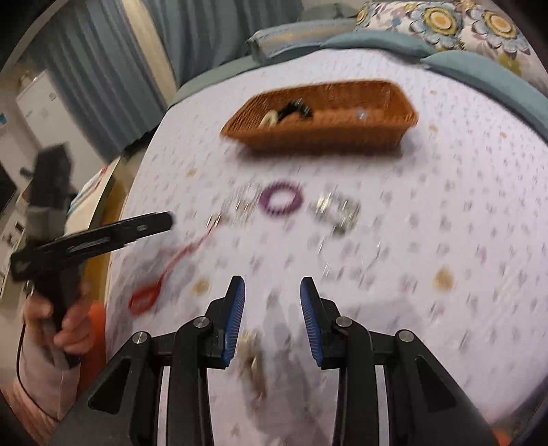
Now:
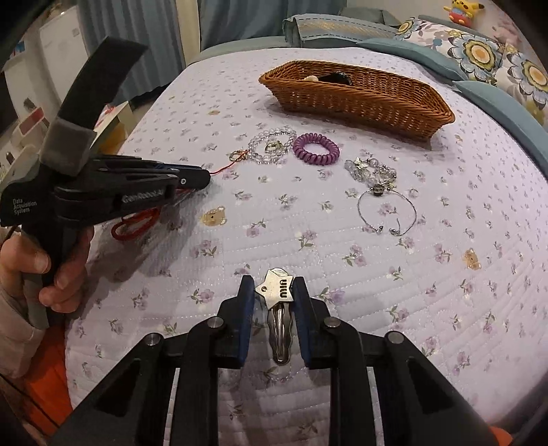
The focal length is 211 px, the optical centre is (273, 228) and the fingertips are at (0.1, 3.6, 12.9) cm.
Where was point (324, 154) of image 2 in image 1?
[288, 202]
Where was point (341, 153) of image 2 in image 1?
[305, 195]
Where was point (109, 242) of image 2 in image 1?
[127, 317]
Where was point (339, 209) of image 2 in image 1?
[301, 261]
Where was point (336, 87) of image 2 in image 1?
[290, 125]
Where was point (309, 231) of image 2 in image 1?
[274, 289]
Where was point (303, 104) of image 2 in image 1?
[267, 146]
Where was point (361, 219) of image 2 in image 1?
[322, 267]
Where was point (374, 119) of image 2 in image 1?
[336, 143]
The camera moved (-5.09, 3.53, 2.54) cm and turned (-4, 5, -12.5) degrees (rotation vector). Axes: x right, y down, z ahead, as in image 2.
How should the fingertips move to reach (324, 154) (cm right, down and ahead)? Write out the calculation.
Same point in image 1: (288, 202)
Lens distortion: too large to triangulate
Depth ≈ 21.7 cm
Right of the camera ≈ 5.7 cm
Down from the camera ≈ -8.1 cm
Offset = (right, down, depth) - fingertips = (5.7, -8.1, 21.7) - (0.1, 3.6, 12.9) = (5.6, -11.7, 8.8) cm
Is that point where the fingertips would close? no
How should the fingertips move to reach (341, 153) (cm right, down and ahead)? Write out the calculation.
Same point in image 1: (305, 195)
Lens distortion: too large to triangulate
Depth ≈ 21.8 cm
Right of the camera ≈ 7.7 cm
Down from the camera ≈ -8.5 cm
Offset = (right, down, depth) - fingertips = (7.7, -8.5, 21.8) - (0.1, 3.6, 12.9) = (7.6, -12.1, 8.9) cm
Is that point where the fingertips would close? no
